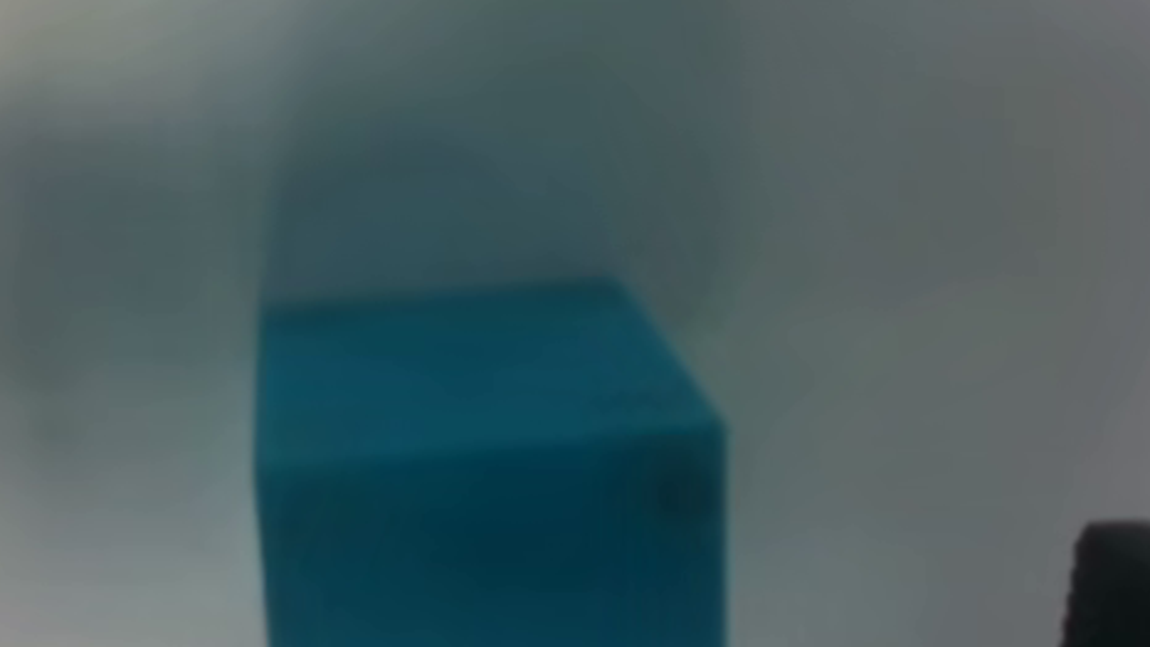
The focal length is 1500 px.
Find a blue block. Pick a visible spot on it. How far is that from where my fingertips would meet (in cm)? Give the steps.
Where the fingertips would meet: pixel (460, 613), depth ≈ 12.0 cm
Blue block: pixel (492, 470), depth ≈ 12.4 cm
Forward = object depth - fingertip depth = 12.4 - 12.0 = 0.4 cm
Right of the fingertips ≈ 0.3 cm
Down from the fingertips ≈ -1.1 cm
Distance = √(forward² + right² + down²) = √(0.4² + 0.3² + (-1.1)²) = 1.2 cm
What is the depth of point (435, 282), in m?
0.162
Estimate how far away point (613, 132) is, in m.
0.160
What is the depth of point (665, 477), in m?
0.126
